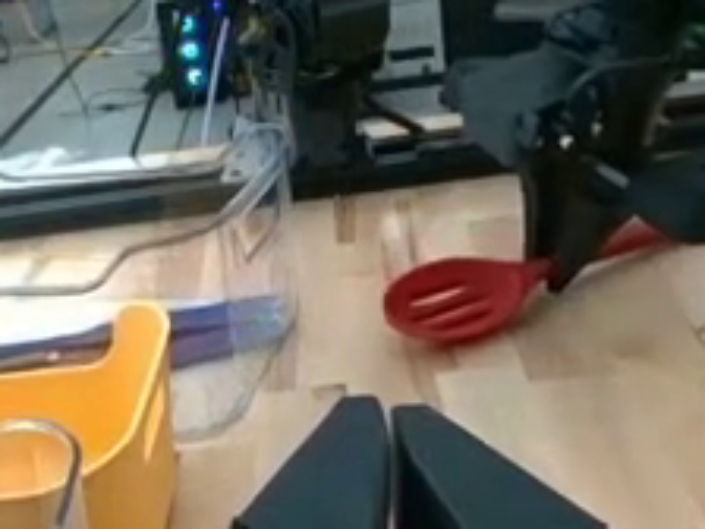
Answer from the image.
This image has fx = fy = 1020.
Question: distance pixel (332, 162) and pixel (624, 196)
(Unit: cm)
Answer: roughly 28.7 centimeters

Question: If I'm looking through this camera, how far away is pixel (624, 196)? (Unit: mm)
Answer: roughly 489 millimeters

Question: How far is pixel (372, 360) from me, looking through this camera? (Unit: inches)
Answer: roughly 20.1 inches

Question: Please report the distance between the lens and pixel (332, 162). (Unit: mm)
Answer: roughly 734 millimeters

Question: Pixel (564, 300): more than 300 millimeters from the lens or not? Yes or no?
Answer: yes

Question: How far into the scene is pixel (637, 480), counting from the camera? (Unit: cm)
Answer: roughly 40.6 centimeters

